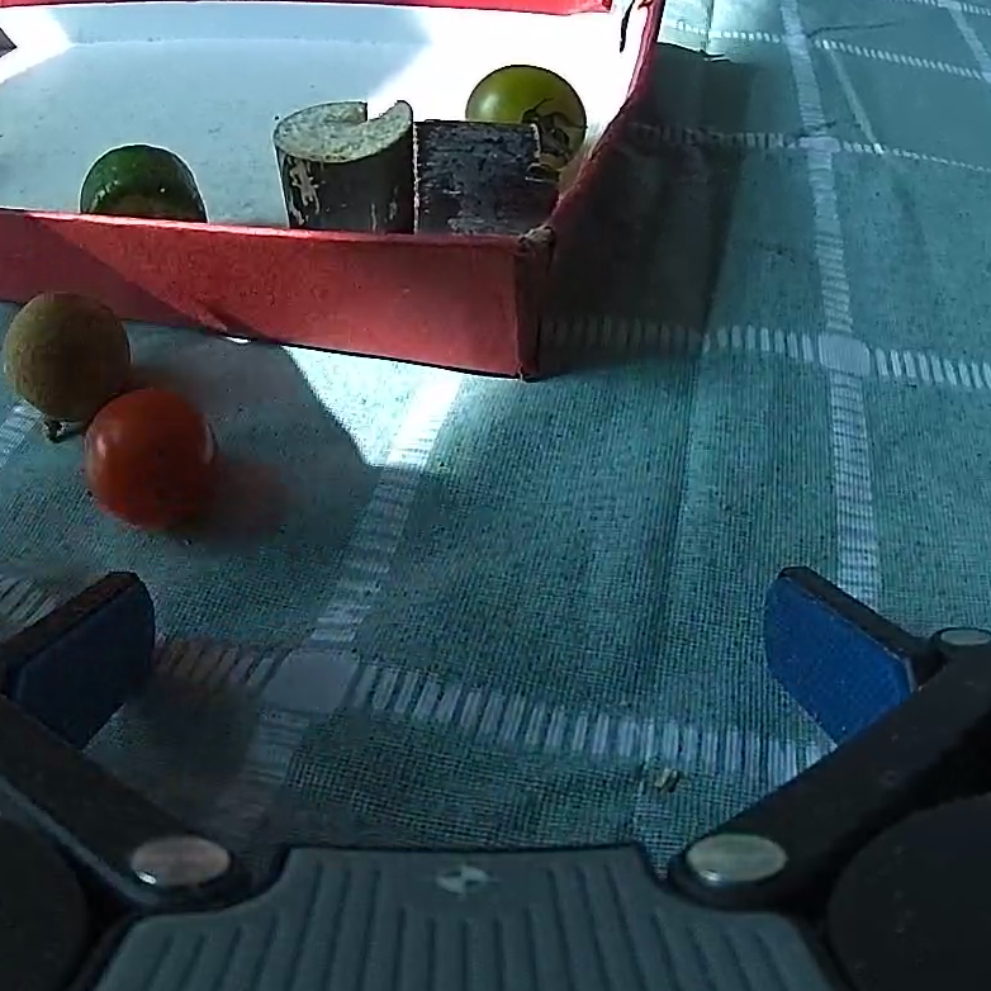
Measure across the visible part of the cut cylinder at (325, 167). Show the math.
True span ≈ 3.3 cm
Opposite edges: (278, 167), (412, 167)
Apparent span = 412 − 278 = 134 px
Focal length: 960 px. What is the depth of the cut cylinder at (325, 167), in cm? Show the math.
Distance from the camera = focal length × true span ÷ apparent span = 960 × 3.3 ÷ 134 = 23.6 cm
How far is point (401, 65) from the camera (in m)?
0.339
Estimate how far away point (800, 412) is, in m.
0.192
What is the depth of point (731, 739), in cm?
13.2
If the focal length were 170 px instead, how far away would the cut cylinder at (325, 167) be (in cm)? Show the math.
Distance from the camera = focal length × true span ÷ apparent span = 170 × 3.3 ÷ 134 = 4.2 cm
